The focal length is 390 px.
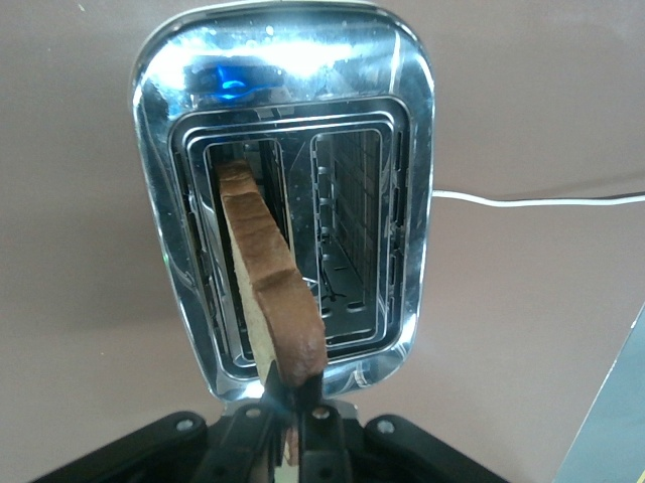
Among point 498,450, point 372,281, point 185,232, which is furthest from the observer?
point 498,450

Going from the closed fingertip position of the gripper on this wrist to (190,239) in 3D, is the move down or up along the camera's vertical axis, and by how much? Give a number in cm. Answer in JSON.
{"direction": "up", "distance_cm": 6.1}

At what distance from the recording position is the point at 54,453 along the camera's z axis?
0.49 metres

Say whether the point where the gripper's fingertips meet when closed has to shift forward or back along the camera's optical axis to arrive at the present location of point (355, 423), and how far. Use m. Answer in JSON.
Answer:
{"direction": "back", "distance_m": 0.043}

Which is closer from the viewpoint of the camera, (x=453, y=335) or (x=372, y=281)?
(x=372, y=281)

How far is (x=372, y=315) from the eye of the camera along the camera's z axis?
0.28 meters

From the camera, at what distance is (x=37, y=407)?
45.0cm

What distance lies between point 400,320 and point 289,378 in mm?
148

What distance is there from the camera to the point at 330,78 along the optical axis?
18.2cm

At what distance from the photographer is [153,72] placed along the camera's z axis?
0.17 meters

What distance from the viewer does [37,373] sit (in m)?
0.43

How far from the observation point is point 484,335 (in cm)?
56.1

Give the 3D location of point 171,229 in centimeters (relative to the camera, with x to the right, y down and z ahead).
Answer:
(-8.1, -0.7, 20.5)

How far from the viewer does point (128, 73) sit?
1.057ft

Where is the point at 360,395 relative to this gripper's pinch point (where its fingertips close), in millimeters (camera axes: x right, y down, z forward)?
(62, 162, 399)

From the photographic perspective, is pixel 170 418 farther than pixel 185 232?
No

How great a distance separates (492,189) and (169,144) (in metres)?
0.38

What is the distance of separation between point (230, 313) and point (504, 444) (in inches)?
27.27

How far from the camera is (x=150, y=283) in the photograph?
411mm

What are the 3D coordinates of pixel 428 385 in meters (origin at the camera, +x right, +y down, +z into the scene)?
(0.156, 0.215, 0.585)

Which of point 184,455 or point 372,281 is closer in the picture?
point 184,455

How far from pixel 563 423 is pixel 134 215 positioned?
2.629 ft

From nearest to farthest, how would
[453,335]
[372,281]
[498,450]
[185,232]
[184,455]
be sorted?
[184,455]
[185,232]
[372,281]
[453,335]
[498,450]

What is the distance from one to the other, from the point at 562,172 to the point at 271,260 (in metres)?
0.45

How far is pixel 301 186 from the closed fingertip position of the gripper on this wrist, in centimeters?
10.0

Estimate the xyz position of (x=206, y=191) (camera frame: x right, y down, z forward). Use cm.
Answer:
(-6.0, -2.6, 19.7)
